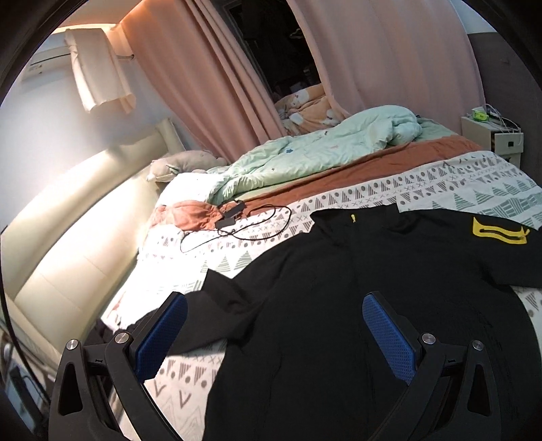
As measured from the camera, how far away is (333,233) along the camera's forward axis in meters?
0.51

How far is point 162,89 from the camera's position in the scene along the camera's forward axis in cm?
121.7

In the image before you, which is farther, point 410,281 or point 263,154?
point 263,154

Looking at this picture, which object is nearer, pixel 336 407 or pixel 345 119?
pixel 336 407

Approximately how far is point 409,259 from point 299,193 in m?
0.53

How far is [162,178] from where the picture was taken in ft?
3.78

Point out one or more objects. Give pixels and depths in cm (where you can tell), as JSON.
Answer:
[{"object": "mint duvet", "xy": [322, 156], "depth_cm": 93.3}, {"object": "large black long-sleeved shirt", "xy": [356, 305], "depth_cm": 33.1}, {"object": "nightstand", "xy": [491, 136]}]

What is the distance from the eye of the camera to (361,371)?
0.23 metres

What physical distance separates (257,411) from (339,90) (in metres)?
1.49

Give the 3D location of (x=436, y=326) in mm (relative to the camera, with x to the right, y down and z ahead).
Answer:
(255, 146, 227)

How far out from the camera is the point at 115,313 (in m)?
0.62

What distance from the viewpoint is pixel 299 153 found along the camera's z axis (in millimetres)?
1087

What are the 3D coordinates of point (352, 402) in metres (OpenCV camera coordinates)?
(0.109, 0.233, 0.201)

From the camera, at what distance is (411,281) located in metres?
0.31

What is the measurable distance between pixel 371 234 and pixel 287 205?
358 mm

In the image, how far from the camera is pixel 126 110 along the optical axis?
1079 mm

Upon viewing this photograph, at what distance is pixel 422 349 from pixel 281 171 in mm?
992

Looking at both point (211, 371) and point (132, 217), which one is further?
point (132, 217)
